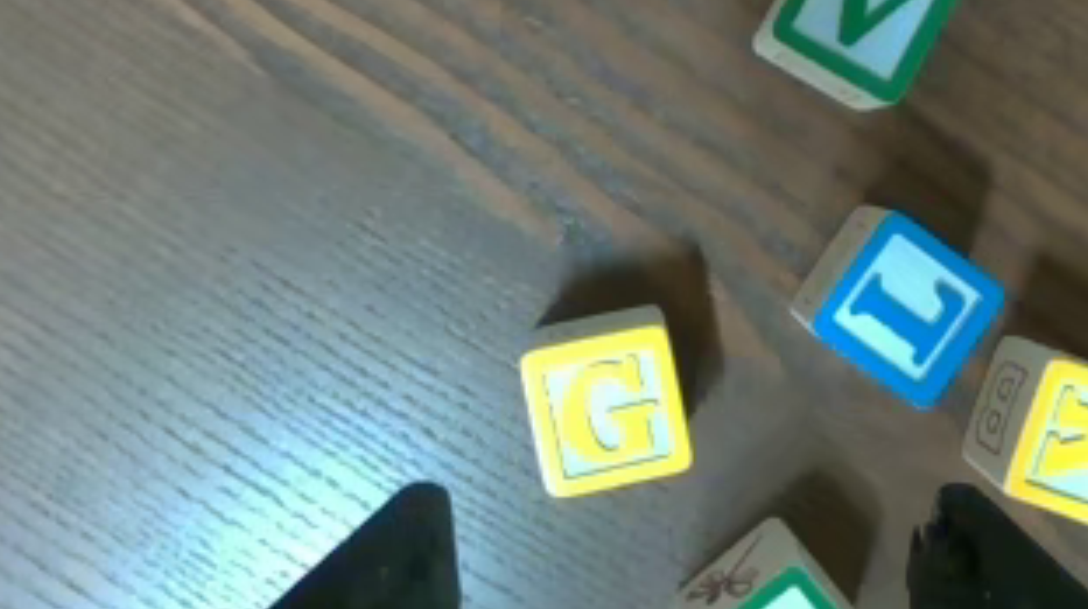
Question: With x set to the blue block located at (914, 306)'s center column, would img[:, :x] contain the yellow cube located at (603, 390)'s center?
Answer: yes

Question: If the robot grabbed at the view's centre and missed the blue block located at (914, 306), which way should the next attempt move, left or right?
Answer: right

